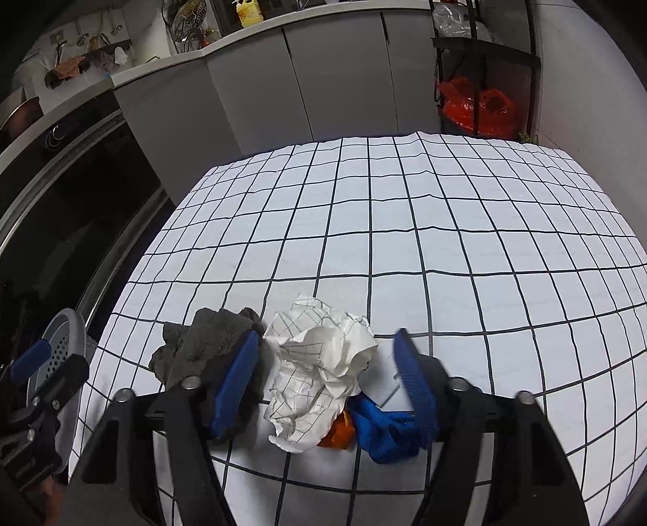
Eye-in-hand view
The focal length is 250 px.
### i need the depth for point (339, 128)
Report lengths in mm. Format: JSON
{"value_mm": 877}

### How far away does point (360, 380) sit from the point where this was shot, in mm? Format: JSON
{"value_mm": 129}

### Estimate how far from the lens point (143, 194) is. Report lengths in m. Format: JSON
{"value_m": 0.534}

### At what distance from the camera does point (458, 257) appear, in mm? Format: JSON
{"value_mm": 170}

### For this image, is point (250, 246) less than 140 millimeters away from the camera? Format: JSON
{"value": false}

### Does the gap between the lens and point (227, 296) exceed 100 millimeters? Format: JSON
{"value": true}

